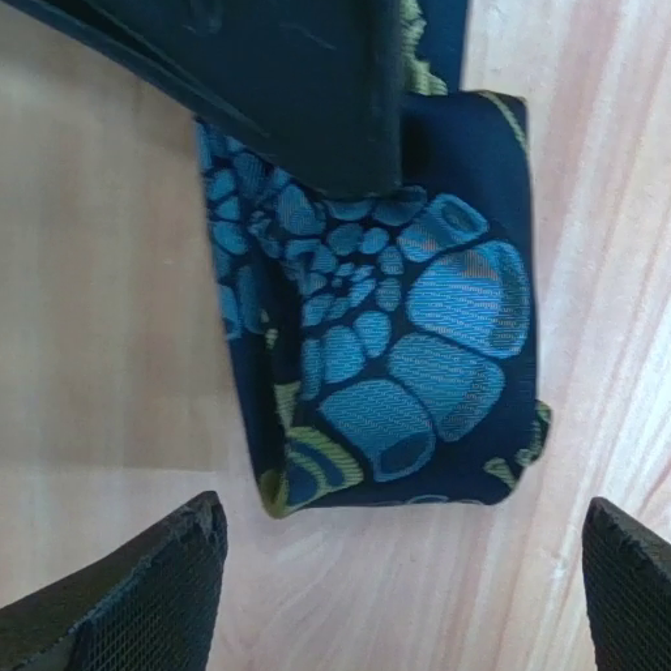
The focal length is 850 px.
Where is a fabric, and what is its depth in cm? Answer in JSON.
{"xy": [379, 319], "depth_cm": 12.9}
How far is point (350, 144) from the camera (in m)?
0.116
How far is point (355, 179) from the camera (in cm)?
12.1
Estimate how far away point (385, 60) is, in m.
0.108
